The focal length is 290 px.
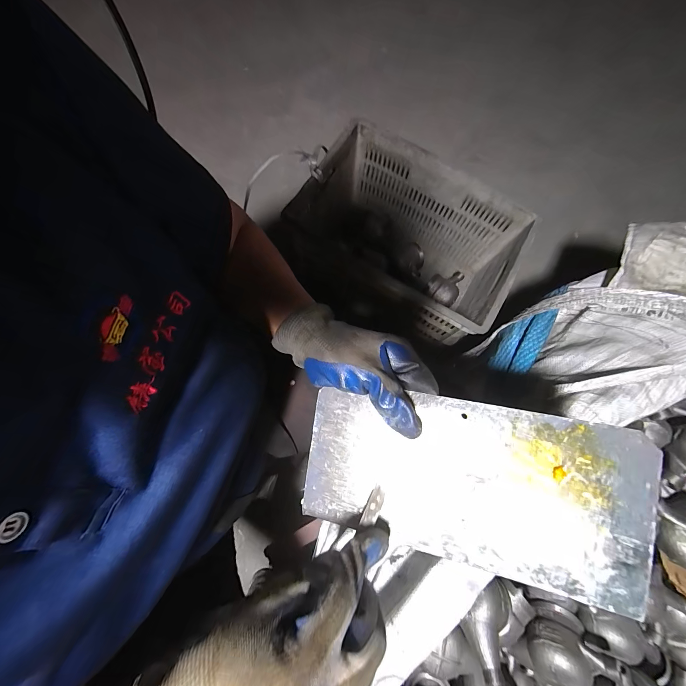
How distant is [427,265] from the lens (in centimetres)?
83.0

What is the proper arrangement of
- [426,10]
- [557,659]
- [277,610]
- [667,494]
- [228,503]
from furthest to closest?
[426,10] > [667,494] > [557,659] > [228,503] > [277,610]

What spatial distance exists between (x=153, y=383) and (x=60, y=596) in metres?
0.11

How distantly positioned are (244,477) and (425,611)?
246mm

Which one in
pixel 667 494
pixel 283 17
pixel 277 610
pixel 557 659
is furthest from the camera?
pixel 283 17

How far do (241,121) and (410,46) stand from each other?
58.9 centimetres

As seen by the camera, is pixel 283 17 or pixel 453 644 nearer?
pixel 453 644

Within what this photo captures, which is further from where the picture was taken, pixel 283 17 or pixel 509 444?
pixel 283 17

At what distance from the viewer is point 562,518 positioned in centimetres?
19.9

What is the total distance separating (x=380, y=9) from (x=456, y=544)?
1.30 m

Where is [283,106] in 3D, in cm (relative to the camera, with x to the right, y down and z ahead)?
(-19.4, -77.3, 95.2)

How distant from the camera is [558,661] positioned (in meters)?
0.41

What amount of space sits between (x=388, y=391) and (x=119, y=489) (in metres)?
0.17

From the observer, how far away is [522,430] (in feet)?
0.69

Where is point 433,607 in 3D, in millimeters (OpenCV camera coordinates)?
(99, 289, 320)

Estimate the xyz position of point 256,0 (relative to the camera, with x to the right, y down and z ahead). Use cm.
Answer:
(-35.7, -141.6, 120.6)

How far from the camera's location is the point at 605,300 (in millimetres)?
395

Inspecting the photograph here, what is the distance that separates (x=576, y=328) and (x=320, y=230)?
1.594ft

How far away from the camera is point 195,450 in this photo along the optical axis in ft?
0.65

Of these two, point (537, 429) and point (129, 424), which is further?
point (537, 429)

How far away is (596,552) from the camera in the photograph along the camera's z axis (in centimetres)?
19.2

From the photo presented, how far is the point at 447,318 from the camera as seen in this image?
56.6cm

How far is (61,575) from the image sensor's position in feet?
0.48
